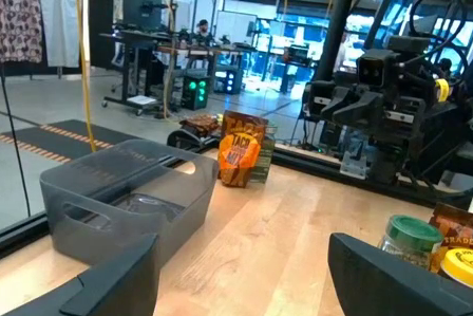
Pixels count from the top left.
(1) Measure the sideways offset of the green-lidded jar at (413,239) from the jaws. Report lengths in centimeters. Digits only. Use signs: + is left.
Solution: -16.0
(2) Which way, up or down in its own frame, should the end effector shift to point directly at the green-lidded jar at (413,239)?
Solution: down
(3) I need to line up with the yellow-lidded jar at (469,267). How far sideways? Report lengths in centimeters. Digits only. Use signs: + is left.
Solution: -17.9
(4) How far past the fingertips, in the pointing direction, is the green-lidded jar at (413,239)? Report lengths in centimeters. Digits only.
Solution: 16.1
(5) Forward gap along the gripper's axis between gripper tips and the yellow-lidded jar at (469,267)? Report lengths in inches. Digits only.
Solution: 4.7
